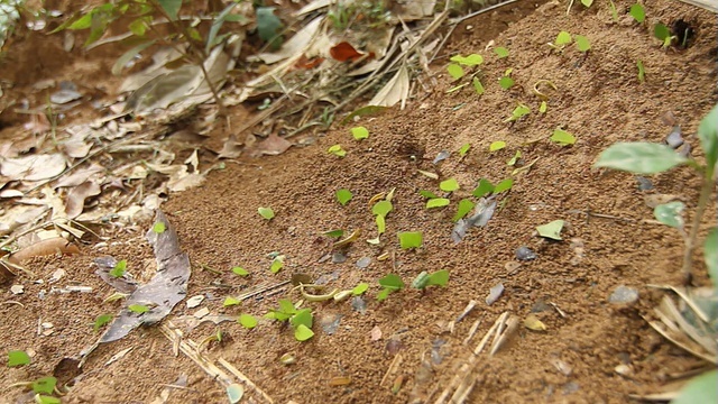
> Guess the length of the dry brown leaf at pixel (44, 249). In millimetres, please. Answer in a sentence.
Measured along its longest side, the dry brown leaf at pixel (44, 249) is about 54 mm.
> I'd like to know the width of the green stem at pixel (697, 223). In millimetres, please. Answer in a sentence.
The width across the green stem at pixel (697, 223) works out to 4 mm.
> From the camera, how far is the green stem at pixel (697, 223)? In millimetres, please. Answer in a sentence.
The camera depth at the green stem at pixel (697, 223) is 448 mm.
